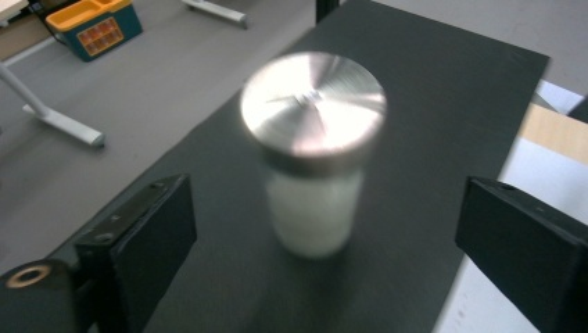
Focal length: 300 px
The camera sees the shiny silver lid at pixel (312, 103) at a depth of 0.12 meters.
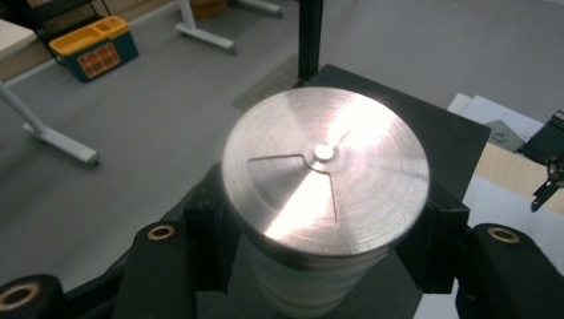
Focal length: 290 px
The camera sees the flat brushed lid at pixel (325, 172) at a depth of 0.07 meters.
